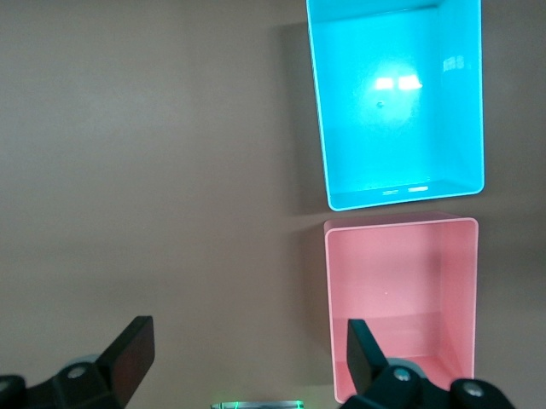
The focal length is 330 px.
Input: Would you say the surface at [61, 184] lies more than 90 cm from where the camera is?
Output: nope
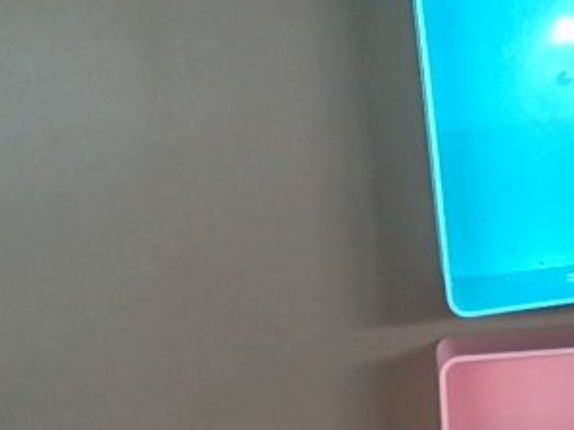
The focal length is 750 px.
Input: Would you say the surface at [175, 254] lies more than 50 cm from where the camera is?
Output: yep
